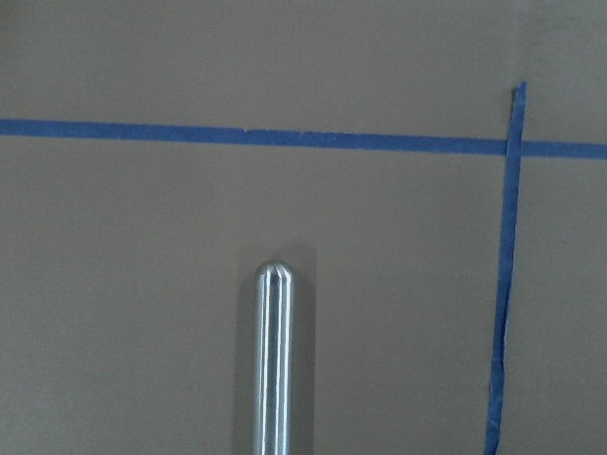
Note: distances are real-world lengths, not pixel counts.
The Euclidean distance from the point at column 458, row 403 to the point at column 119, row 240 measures 9.3 in.
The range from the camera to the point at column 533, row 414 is 11.7 in.
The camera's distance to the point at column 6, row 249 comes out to 10.8 in.
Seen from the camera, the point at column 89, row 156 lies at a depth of 10.7 in.
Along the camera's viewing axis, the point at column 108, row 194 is 10.8 in out.
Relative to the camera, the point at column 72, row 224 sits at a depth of 10.8 in.
